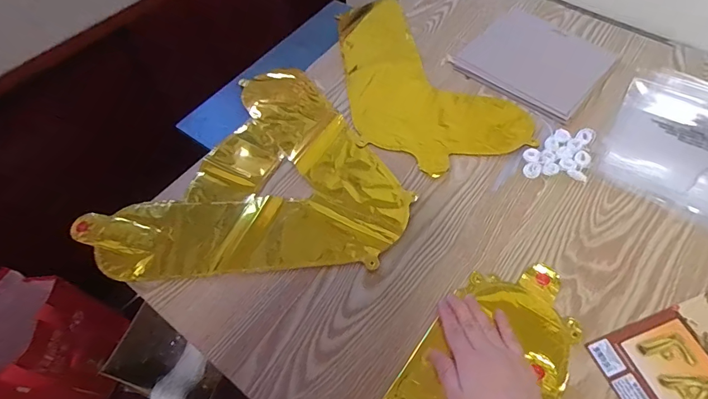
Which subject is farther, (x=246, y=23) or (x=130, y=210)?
(x=246, y=23)

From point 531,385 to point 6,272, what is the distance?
1.08 meters

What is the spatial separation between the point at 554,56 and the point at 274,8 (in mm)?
761

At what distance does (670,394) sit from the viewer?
40.5 centimetres

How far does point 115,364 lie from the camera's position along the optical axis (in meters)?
0.91

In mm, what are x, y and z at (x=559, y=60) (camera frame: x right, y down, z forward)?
(327, -222, 660)

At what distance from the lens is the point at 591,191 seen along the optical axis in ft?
1.75

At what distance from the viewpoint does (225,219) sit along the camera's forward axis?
0.52 m

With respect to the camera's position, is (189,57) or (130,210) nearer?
(130,210)

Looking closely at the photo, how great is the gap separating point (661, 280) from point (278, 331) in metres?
0.43

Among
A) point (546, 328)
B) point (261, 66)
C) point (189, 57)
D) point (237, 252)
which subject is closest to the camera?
point (546, 328)

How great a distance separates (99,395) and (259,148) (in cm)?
96.6

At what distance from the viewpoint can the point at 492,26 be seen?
717 mm

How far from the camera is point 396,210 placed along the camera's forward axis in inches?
20.69

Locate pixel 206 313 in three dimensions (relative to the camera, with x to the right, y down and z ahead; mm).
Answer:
(-165, 128, 464)

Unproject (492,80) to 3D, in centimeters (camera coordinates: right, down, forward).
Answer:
(21.7, -18.7, 64.8)

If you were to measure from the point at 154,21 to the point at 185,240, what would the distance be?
0.61m

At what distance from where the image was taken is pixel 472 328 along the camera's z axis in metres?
0.43

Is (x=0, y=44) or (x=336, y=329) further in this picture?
(x=0, y=44)

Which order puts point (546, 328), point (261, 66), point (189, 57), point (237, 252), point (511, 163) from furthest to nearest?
point (189, 57), point (261, 66), point (511, 163), point (237, 252), point (546, 328)

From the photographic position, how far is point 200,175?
1.832 ft

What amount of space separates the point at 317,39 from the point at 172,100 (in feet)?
1.44

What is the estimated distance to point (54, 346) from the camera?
0.93 meters
